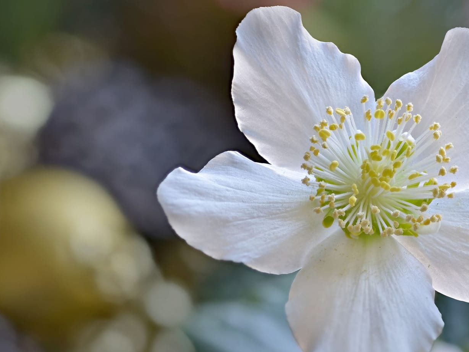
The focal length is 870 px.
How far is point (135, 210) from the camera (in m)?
0.261
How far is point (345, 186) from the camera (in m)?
0.150
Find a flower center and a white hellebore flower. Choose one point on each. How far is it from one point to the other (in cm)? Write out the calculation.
Flower center: pixel (377, 171), depth ≈ 14.8 cm
White hellebore flower: pixel (369, 195), depth ≈ 14.9 cm
Gap across the image ≈ 0.4 cm
Depth gap = 14.9 - 14.8 = 0.1 cm
Straight-line distance = √(gap across the image² + depth gap²) = √(0.4² + 0.1²) = 0.4 cm
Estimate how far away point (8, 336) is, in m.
0.227
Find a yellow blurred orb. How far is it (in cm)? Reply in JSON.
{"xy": [51, 252], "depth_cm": 22.8}
